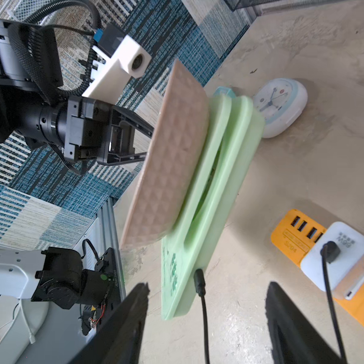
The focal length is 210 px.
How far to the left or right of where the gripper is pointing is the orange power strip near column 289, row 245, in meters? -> 0.094 m to the right
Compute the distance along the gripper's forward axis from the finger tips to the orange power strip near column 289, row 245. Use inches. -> 4.7 in
